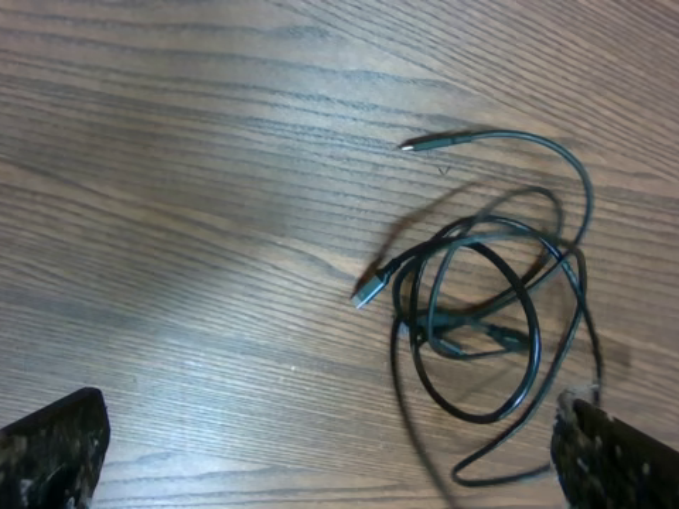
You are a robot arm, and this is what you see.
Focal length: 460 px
Of the two, the surface at x=360, y=129 and the surface at x=418, y=478, the one nearest the camera is the surface at x=360, y=129.
The surface at x=367, y=40 appears at a camera distance of 0.259 m.
The surface at x=211, y=480 is at a depth of 0.319 m.
distance from the surface at x=340, y=481 to the surface at x=3, y=364 is roughly 0.238 m
The distance separating the surface at x=211, y=480 and the surface at x=418, y=478 is roughly 0.158 m.
